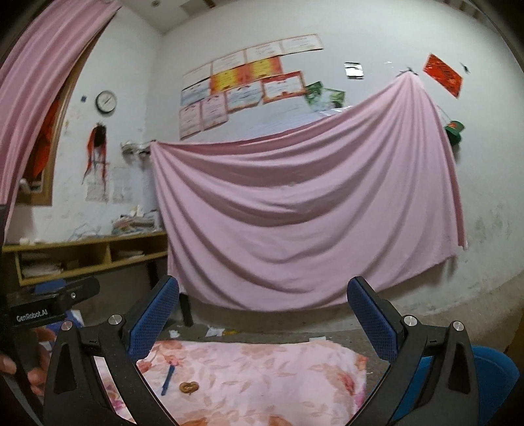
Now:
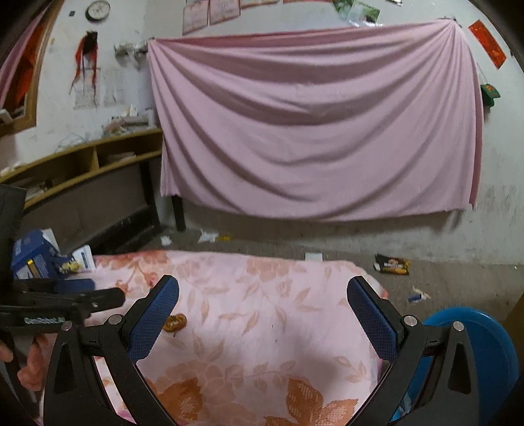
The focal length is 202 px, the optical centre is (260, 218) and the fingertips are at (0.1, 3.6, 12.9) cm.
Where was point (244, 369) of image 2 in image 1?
[239, 412]
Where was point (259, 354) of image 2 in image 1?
[250, 404]
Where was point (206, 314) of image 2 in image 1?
[213, 381]
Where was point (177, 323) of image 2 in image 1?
[191, 387]
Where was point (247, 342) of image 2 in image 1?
[242, 397]
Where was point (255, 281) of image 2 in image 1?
[249, 360]
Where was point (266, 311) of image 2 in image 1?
[256, 378]
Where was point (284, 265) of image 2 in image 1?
[270, 348]
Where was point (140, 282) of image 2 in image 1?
[161, 361]
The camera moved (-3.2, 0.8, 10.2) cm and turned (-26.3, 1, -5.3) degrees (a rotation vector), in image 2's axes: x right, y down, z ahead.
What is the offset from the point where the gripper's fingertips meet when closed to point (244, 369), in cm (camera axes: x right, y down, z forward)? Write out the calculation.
In image 1: (239, 412)
Lens distortion: too large to triangulate
Estimated depth ~ 13.2 cm
Right of the camera ~ -1.3 cm
Down from the camera ~ 12.5 cm
Offset = (right, down, depth) - fingertips = (-1.3, 12.5, 13.2) - (0.1, 3.6, 12.9) = (-1.4, 8.9, 0.3) cm
Is that point where the fingertips would close? no
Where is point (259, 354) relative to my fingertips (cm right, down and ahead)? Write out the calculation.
In image 1: (250, 404)
Lens distortion: too large to triangulate
Estimated depth ~ 14.7 cm
Right of the camera ~ -0.1 cm
Down from the camera ~ 11.9 cm
Offset = (right, down, depth) - fingertips = (-0.1, 11.9, 14.7) - (0.1, 3.6, 12.9) = (-0.2, 8.3, 1.8) cm
Is that point where the fingertips would close? no
